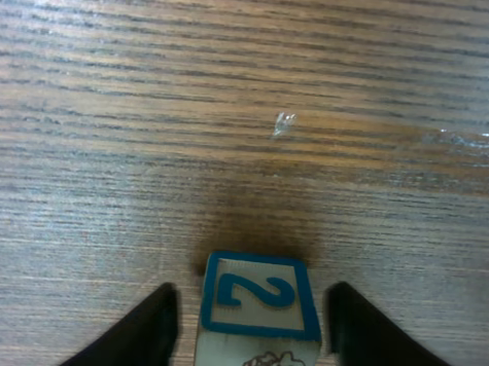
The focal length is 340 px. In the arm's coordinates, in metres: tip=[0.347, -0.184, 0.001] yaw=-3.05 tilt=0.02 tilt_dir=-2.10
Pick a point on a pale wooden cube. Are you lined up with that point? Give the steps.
Pale wooden cube: at (258, 328)
Spot straight below the gripper: (254, 299)
Gap right in the picture: about 0.002 m
Gap up in the picture: about 0.006 m, after correcting for the viewing angle (in raw pixels, the point is below the landing spot)
Picture right, in the arm's axes = (cos(yaw), sin(yaw)) = (cos(-3.05), sin(-3.05)) = (-0.996, -0.091)
Picture up, in the arm's axes = (-sin(yaw), cos(yaw)) = (0.091, -0.996)
Move = gap right * picture right + gap up * picture up = 0.002 * (-0.996, -0.091) + 0.006 * (0.091, -0.996) = (-0.001, -0.006) m
Target = tip + move = (0.347, -0.184) + (-0.001, -0.006) = (0.346, -0.190) m
Distance to move = sqrt((-0.001)^2 + (-0.006)^2) = 0.006 m
Lined up (within 0.02 m)? 0.006 < 0.02, so yes
